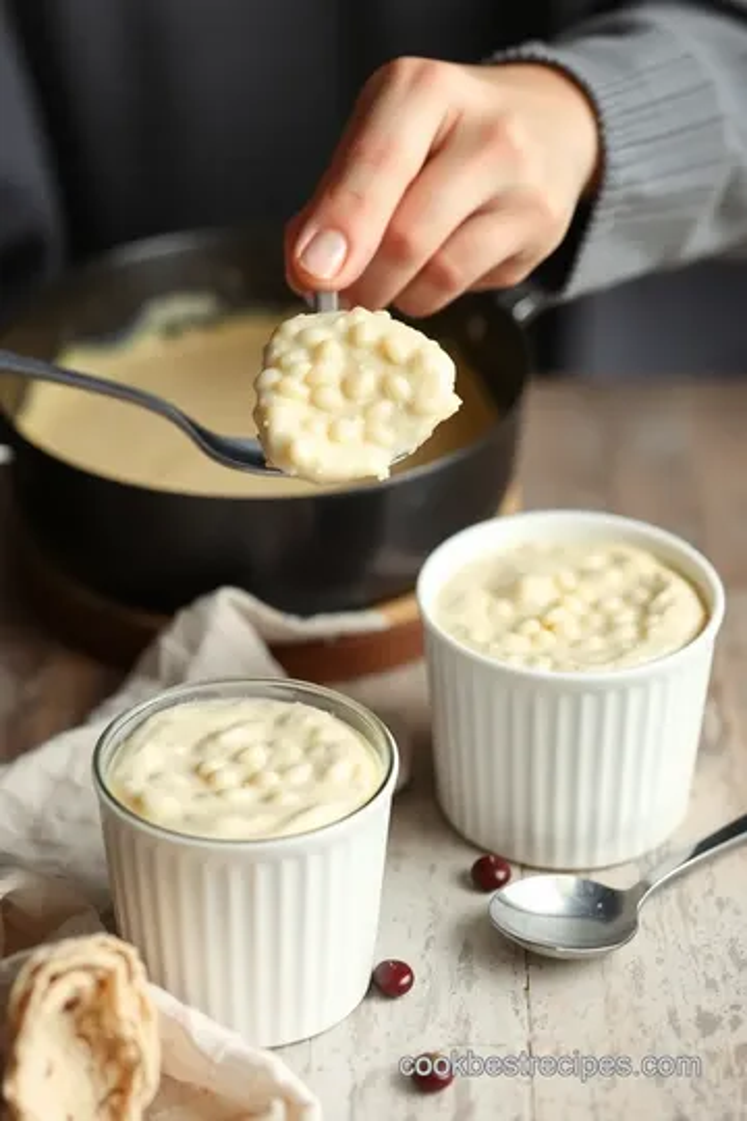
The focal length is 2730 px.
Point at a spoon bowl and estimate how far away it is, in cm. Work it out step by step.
Location: (565, 916)
Opposite edges: (490, 910), (638, 920)
Apparent size = √((638 - 490)² + (920 - 910)²) = 148 px
True size ≈ 4.3 cm
Distance = focal length × true size / apparent size = 2730 × 4.3 / 148 = 79.3 cm
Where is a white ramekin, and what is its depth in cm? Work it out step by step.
Location: (252, 893)
Opposite edges: (185, 686), (301, 1039)
Apparent size = √((301 - 185)² + (1039 - 686)²) = 372 px
True size ≈ 10.3 cm
Distance = focal length × true size / apparent size = 2730 × 10.3 / 372 = 75.6 cm
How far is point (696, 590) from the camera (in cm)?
85.4
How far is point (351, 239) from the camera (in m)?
0.81
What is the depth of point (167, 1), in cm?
109.0
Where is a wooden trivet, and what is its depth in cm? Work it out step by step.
Location: (144, 627)
Opposite edges: (32, 603), (422, 640)
Apparent size = √((422 - 32)² + (640 - 603)²) = 392 px
True size ≈ 13.4 cm
Distance = focal length × true size / apparent size = 2730 × 13.4 / 392 = 93.3 cm
